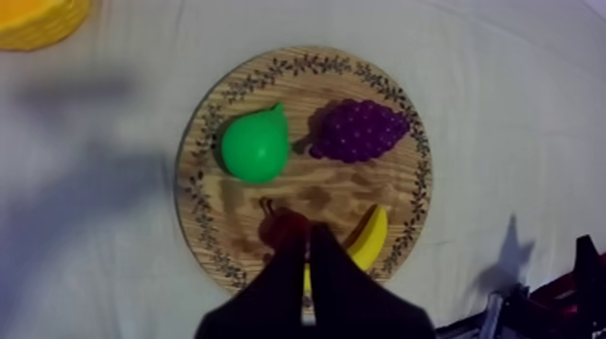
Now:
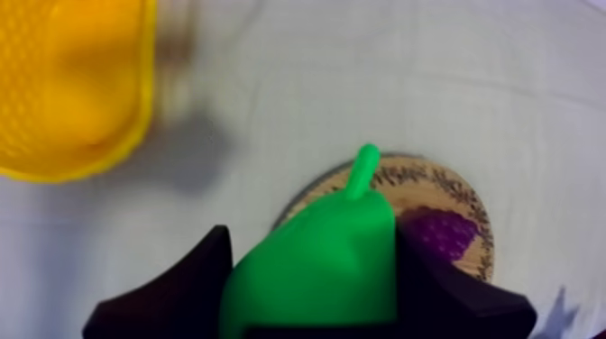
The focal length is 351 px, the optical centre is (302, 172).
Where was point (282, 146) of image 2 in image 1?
[208, 32]
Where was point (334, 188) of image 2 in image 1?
[256, 71]
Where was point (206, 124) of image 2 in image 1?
[140, 13]
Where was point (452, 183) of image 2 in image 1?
[377, 78]
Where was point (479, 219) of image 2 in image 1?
[410, 119]
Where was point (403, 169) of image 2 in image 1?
[325, 59]
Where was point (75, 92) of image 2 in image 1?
out of view
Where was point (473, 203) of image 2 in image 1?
[402, 101]
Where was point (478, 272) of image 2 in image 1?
[416, 179]
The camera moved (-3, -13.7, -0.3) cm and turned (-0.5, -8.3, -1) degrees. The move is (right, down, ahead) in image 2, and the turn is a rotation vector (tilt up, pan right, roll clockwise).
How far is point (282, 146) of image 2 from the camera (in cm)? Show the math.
Match in image 1: (208, 32)
Lens distortion: too large to triangulate
Depth by eye ~ 38.3 cm
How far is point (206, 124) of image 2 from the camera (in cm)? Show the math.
Match in image 1: (140, 13)
Lens distortion: too large to triangulate
Depth by eye ~ 36.6 cm
